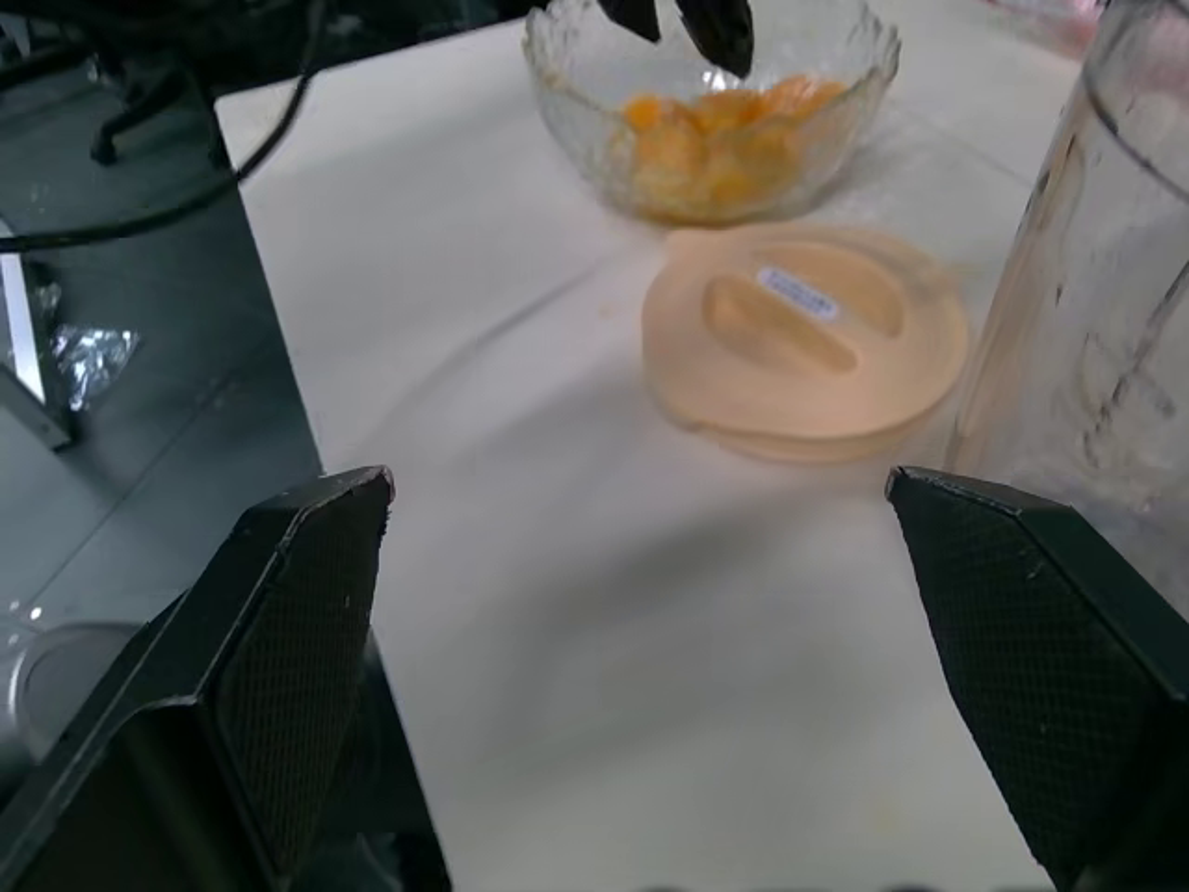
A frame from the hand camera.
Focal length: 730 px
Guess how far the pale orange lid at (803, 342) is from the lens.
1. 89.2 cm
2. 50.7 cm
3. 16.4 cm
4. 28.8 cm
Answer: 4
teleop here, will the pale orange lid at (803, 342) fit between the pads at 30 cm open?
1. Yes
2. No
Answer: 1
